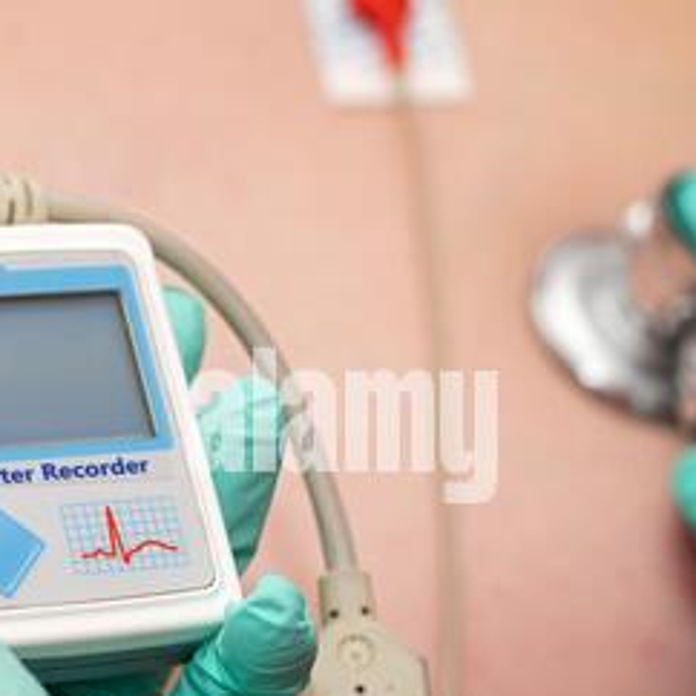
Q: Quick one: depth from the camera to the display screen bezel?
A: 16.9 inches
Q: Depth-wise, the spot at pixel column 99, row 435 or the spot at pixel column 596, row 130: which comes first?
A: the spot at pixel column 99, row 435
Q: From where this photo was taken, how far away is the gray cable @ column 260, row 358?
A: 18.5 inches
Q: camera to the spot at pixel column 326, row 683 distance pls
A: 17.5 inches
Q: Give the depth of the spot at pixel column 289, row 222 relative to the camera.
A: 22.4 inches
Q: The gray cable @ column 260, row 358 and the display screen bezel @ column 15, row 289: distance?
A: 2.4 inches
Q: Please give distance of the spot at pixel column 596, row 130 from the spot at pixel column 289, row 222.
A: 4.0 inches
